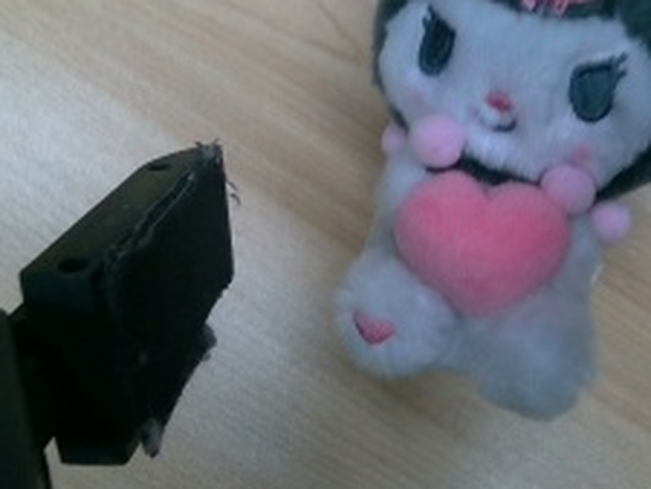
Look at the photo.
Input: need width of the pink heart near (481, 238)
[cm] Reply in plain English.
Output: The pink heart near (481, 238) has a width of 2.7 centimeters.
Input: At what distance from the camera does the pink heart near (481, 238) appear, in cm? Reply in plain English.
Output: The z-distance from the camera to the pink heart near (481, 238) is 11.1 centimeters.
